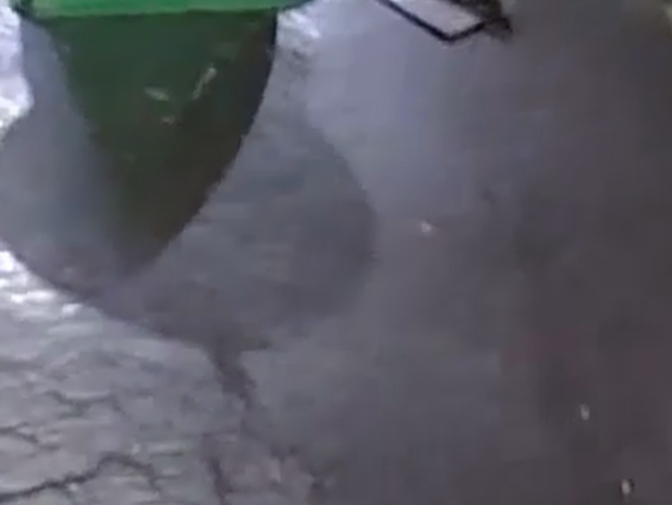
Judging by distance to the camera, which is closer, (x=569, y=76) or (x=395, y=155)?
(x=395, y=155)

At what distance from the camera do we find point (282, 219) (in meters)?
0.84

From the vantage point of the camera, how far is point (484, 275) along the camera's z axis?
2.751 feet

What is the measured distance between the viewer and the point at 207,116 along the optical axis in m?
0.92

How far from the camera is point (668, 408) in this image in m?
0.78

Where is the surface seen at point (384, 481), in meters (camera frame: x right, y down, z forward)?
(0.027, 0.129, 0.681)

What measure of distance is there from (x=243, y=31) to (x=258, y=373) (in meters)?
0.39

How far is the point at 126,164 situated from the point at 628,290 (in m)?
0.37

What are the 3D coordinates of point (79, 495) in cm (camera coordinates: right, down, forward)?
(-14.1, 13.4, 65.1)

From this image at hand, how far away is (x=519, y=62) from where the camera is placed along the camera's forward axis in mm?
1034

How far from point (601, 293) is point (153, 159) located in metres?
0.33

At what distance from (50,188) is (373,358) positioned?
0.865 ft

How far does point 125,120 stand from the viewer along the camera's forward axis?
901 mm

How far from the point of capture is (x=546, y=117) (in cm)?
97.7

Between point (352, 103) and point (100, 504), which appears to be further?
point (352, 103)

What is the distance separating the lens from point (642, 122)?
38.42 inches

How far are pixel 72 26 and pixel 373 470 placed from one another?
1.602 ft

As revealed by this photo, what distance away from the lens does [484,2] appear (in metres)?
1.09

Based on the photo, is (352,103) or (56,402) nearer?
(56,402)

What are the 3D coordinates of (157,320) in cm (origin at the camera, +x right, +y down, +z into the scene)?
(-11.4, 4.4, 75.6)

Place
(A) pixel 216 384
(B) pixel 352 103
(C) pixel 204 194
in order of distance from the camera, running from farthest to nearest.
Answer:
(B) pixel 352 103 → (C) pixel 204 194 → (A) pixel 216 384

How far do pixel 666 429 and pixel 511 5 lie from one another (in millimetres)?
469

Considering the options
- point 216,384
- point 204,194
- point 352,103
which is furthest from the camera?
point 352,103
